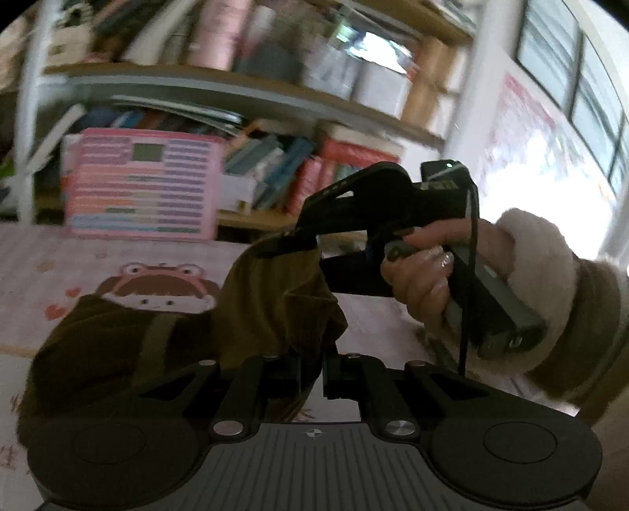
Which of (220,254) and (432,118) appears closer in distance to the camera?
(220,254)

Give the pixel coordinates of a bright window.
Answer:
[570,118]

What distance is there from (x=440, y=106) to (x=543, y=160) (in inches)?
39.92

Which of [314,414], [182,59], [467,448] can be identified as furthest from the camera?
[182,59]

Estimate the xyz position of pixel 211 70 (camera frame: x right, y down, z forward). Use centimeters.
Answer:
(-18.5, -35.5, 40.7)

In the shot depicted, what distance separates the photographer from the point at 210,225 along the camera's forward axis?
21.37 inches

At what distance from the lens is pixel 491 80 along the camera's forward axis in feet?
2.699

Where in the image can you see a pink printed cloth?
(59, 267)

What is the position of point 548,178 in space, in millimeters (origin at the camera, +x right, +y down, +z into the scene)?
(1279, -503, 1166)

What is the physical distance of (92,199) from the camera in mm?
424

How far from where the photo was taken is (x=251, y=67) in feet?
1.409

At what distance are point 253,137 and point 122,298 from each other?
43.4 cm

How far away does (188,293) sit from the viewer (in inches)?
15.79

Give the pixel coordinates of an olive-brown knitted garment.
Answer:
[165,338]

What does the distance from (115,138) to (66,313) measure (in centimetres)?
35.4

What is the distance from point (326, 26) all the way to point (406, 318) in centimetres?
57.8

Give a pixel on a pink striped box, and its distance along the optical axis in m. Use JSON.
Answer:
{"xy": [146, 185], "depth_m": 0.473}

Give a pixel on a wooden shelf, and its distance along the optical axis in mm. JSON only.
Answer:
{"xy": [236, 83], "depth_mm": 469}

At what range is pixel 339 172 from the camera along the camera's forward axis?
0.728m

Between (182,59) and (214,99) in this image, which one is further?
(214,99)

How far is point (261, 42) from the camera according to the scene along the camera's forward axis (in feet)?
1.395

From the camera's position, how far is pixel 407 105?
587 millimetres
